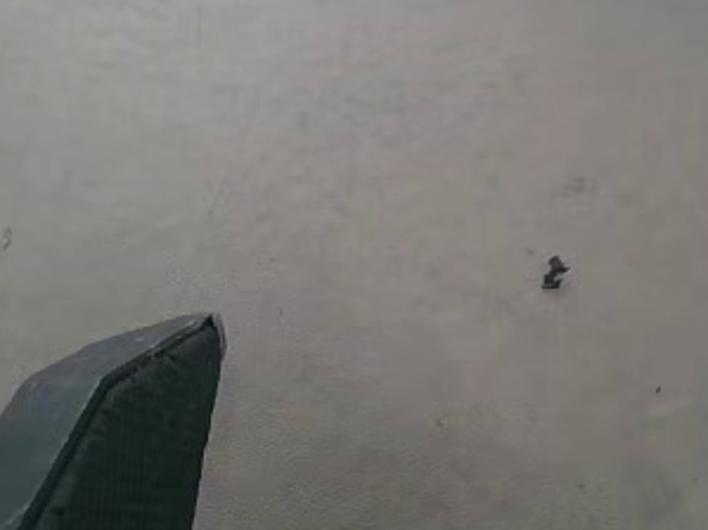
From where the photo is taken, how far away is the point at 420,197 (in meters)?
0.144

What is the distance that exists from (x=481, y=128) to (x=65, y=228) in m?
0.066

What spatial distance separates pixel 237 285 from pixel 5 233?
1.37 inches

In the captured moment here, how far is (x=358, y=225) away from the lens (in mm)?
141

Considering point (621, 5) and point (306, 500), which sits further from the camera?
point (621, 5)

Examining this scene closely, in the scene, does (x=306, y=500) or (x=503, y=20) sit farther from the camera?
(x=503, y=20)

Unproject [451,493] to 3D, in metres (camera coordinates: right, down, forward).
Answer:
(0.012, 0.028, 0.115)

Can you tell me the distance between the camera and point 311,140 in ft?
0.497

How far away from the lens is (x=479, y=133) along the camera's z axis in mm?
153

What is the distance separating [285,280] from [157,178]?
28mm

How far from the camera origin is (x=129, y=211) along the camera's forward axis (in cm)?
14.2

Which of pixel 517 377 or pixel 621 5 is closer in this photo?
pixel 517 377

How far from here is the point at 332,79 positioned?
0.160m

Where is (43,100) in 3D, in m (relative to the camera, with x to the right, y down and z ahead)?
(-0.049, -0.026, 0.157)

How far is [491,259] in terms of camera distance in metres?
0.137

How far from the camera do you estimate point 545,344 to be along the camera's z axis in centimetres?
12.8

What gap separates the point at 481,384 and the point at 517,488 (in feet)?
0.051

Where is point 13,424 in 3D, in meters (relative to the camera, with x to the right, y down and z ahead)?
(-0.026, 0.012, 0.076)

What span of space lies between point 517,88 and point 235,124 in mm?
47

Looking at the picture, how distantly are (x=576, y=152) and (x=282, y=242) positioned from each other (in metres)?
0.050

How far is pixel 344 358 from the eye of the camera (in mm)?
127
